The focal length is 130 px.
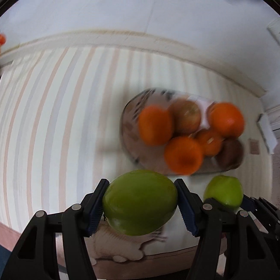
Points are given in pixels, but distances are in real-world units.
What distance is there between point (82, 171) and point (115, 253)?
167mm

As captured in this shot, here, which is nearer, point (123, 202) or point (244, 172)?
point (123, 202)

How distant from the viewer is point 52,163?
0.631ft

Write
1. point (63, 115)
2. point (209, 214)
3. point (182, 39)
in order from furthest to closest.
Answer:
point (182, 39) > point (63, 115) > point (209, 214)

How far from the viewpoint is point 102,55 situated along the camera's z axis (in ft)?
0.84

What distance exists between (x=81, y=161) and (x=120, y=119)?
0.327 feet

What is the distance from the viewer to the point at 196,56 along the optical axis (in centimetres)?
29.0

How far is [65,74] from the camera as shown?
0.23 m

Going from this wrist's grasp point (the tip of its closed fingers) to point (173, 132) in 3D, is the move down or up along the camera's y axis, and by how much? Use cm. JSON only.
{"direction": "up", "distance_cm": 5.1}

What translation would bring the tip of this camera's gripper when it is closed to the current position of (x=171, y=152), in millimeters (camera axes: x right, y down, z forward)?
(41, -25, 44)

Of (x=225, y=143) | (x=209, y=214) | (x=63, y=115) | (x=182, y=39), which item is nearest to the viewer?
(x=209, y=214)

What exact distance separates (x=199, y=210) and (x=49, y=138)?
0.25m

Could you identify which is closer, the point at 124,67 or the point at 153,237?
the point at 153,237

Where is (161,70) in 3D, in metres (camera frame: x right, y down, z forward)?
(0.049, -0.163, 0.277)

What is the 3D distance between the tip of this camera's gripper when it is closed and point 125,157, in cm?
9.4

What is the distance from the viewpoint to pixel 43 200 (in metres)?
0.17

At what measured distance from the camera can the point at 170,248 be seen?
19.4cm

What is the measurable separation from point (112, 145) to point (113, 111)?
2.44 inches

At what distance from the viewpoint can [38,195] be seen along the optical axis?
0.565 feet

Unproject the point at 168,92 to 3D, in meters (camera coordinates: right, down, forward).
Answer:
(0.060, -0.103, 0.265)

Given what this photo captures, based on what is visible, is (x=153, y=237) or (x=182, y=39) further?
(x=182, y=39)

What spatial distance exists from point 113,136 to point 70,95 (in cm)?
12.4

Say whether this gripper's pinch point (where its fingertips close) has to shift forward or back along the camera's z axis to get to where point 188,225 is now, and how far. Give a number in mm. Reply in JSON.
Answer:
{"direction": "back", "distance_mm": 60}

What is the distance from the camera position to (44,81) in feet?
0.71

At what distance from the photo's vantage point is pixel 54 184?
18.5cm

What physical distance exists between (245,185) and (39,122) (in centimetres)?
51.5

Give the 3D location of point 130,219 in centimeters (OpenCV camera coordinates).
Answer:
(-0.6, 5.1, 7.4)
